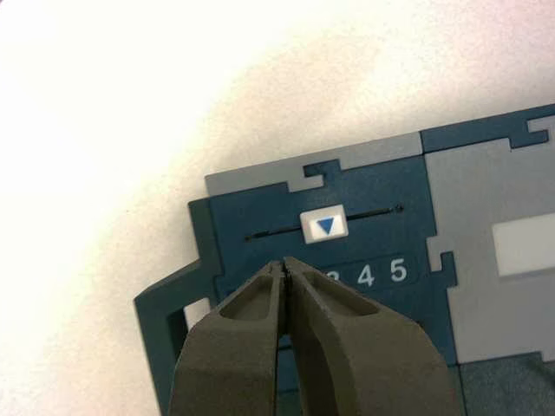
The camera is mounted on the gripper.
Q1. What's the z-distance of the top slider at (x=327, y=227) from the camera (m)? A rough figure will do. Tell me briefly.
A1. The camera sees the top slider at (x=327, y=227) at a depth of 0.17 meters.

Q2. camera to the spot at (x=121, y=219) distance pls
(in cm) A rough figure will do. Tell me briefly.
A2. From the viewpoint of this photo, the spot at (x=121, y=219) is 21 centimeters away.

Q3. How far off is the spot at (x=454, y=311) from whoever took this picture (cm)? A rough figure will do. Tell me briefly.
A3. The z-distance from the camera to the spot at (x=454, y=311) is 18 centimeters.

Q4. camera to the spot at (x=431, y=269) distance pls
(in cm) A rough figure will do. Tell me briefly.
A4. The z-distance from the camera to the spot at (x=431, y=269) is 17 centimeters.

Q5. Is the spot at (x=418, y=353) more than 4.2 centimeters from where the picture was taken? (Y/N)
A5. Y

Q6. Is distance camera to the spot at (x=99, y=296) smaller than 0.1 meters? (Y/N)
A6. N

